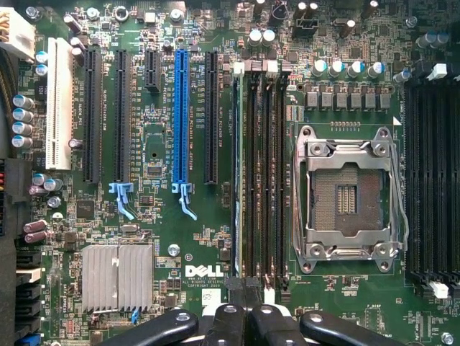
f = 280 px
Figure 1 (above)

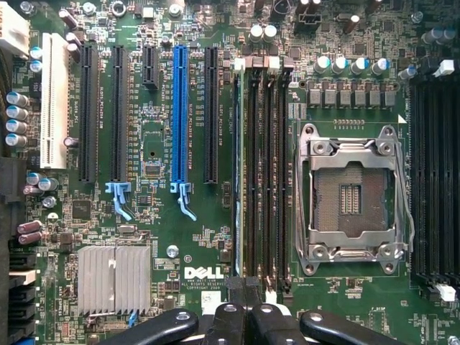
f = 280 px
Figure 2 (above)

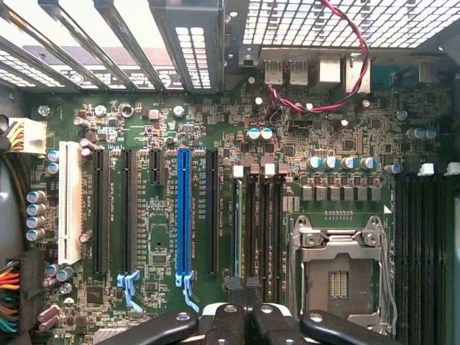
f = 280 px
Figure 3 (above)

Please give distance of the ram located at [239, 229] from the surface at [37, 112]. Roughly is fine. About 0.18 m
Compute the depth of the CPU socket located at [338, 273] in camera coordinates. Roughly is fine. About 0.21 m
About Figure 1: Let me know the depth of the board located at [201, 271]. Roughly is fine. About 0.20 m
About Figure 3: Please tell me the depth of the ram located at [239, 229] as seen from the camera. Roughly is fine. About 0.21 m
